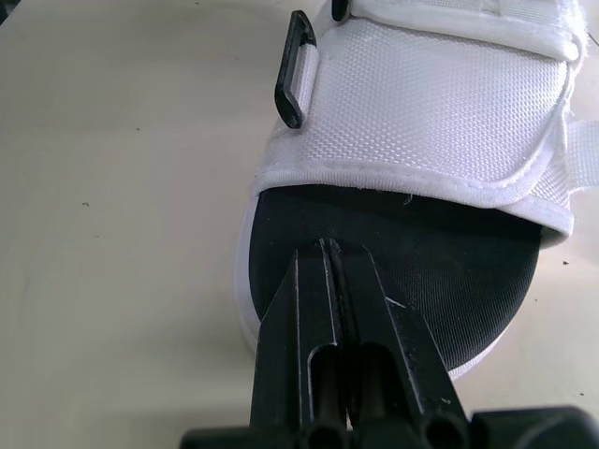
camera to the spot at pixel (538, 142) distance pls around 103 mm
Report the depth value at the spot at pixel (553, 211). around 99 mm
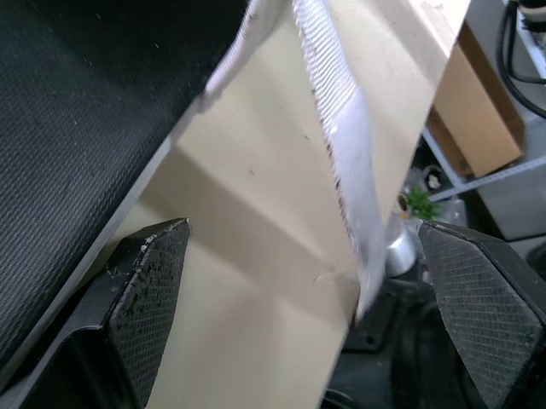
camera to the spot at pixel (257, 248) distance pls around 122 mm
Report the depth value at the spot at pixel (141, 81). around 79 mm
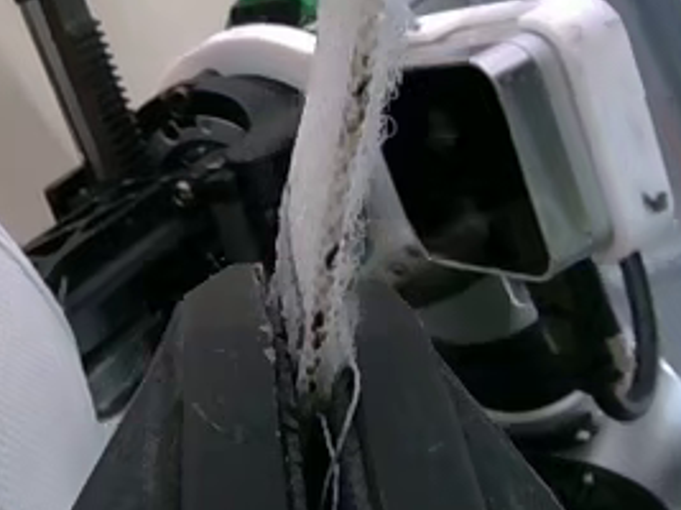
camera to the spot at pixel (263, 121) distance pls around 198 mm
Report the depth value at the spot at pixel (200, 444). around 68 mm
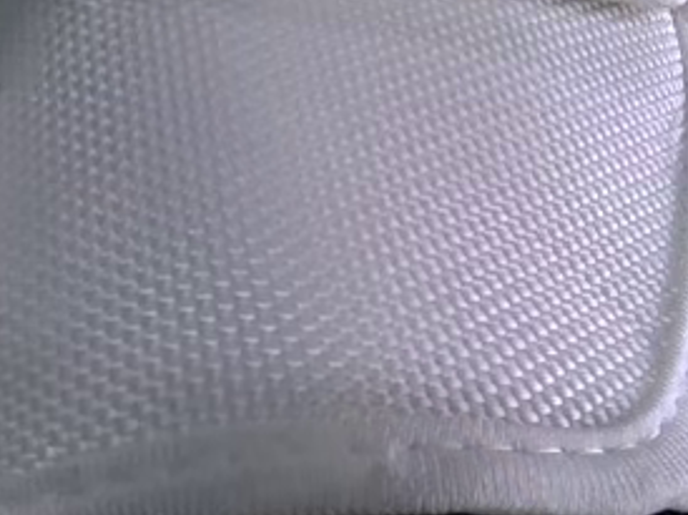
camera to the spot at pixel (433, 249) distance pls around 79 mm
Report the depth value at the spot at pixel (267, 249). around 76 mm
